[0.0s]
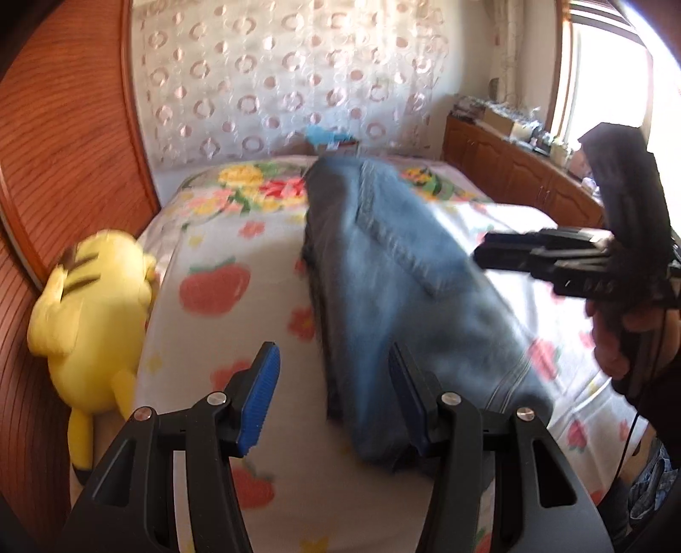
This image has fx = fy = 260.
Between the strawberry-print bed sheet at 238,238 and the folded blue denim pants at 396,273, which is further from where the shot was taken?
The strawberry-print bed sheet
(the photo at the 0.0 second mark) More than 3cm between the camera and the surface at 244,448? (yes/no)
Yes
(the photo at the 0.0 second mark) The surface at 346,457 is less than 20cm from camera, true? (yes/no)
Yes
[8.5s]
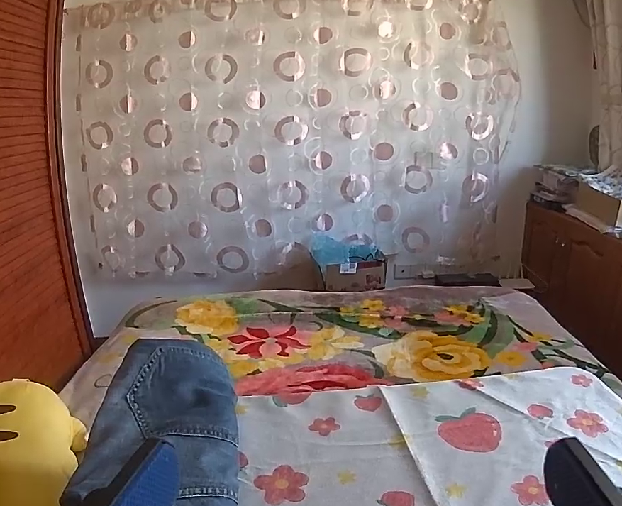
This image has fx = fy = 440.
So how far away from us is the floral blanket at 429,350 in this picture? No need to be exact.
114cm
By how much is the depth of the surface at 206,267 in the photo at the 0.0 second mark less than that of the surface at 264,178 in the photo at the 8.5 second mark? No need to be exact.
178cm
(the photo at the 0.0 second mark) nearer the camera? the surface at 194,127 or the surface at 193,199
The surface at 193,199
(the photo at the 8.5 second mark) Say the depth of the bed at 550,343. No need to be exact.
115cm
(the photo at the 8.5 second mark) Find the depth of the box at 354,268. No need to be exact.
195cm
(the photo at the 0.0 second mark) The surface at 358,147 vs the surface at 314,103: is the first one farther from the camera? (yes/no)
Yes
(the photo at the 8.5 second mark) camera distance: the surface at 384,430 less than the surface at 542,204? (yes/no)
Yes
